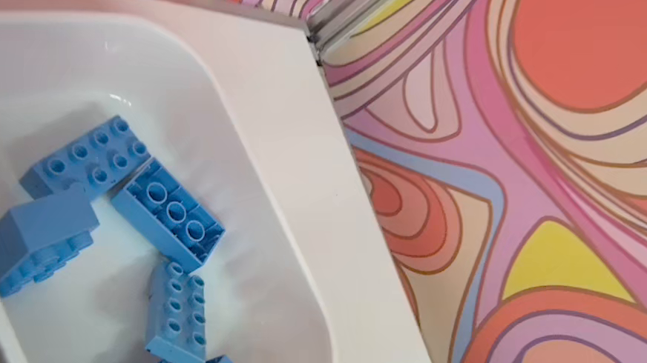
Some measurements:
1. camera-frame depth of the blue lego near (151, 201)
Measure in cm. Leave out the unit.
29.8
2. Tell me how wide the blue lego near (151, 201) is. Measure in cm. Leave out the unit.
3.8
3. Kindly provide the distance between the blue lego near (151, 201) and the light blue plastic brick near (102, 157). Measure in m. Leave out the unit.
0.036
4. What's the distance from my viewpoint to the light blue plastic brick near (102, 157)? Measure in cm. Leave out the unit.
28.9
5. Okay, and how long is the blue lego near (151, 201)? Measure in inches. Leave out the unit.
2.6
